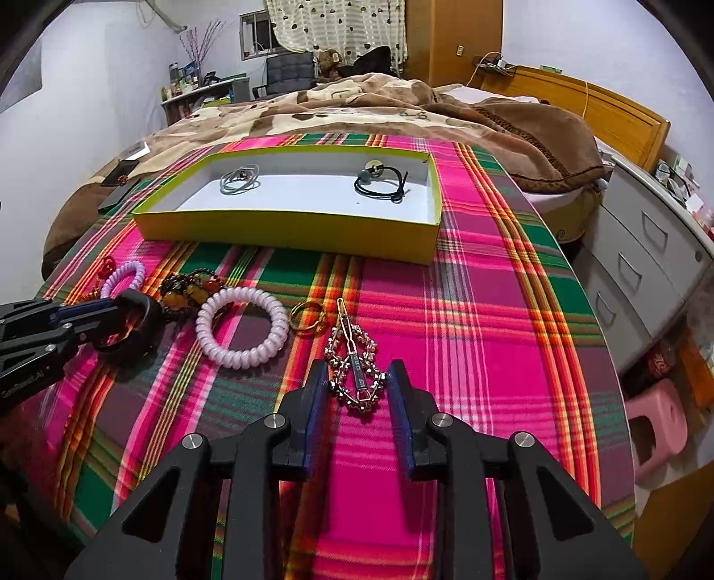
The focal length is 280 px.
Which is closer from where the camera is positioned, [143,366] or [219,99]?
[143,366]

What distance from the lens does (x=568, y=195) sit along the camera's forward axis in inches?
20.24

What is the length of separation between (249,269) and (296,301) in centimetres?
5.0

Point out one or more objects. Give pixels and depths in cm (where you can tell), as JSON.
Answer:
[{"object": "gold ring", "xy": [308, 317]}, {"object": "yellow box", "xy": [286, 232], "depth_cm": 18.2}, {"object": "white coil tie", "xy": [243, 326]}, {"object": "silver beaded hair clip", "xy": [355, 362], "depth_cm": 12.7}]

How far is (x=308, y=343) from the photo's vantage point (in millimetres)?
142

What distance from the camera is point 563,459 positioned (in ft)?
0.292

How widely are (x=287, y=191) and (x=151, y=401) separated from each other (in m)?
0.224

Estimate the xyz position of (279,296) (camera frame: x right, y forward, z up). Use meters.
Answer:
(-0.046, 0.164, 0.002)

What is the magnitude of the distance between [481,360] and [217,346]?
0.458 ft

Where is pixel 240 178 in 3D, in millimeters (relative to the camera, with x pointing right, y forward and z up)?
(-140, 292, 148)

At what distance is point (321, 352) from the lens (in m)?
0.138

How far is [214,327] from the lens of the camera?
149 millimetres

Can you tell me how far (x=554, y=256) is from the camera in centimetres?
19.2

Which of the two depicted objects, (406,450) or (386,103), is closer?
(406,450)

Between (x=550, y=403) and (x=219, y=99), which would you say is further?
(x=219, y=99)

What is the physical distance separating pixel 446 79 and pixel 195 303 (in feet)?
6.977

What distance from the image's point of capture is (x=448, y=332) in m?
0.146

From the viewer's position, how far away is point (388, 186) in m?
0.258
